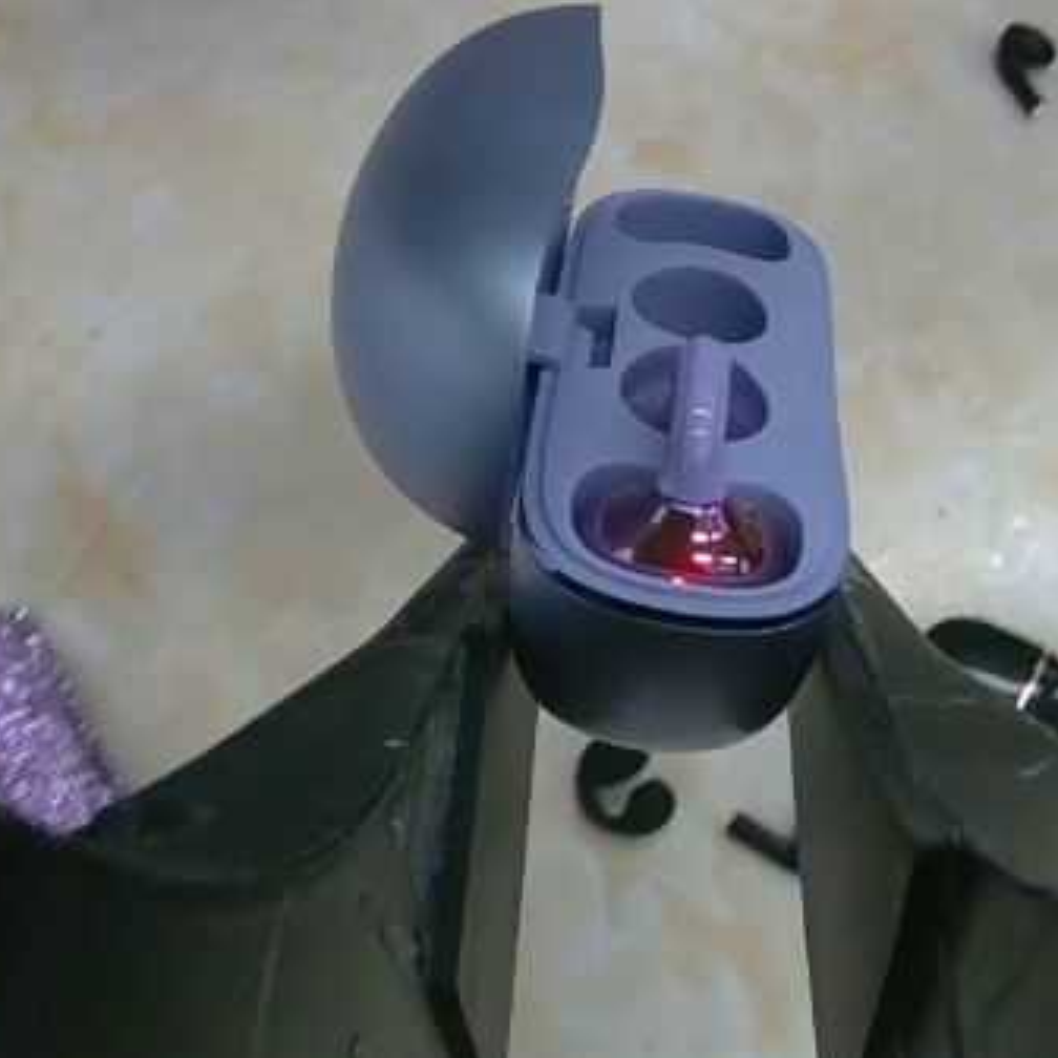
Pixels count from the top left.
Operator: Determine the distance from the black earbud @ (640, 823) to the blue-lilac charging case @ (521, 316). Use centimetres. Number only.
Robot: 24.5
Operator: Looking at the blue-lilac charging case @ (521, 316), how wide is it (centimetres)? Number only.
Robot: 6.0
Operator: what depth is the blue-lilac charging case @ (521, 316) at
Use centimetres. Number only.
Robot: 11.1
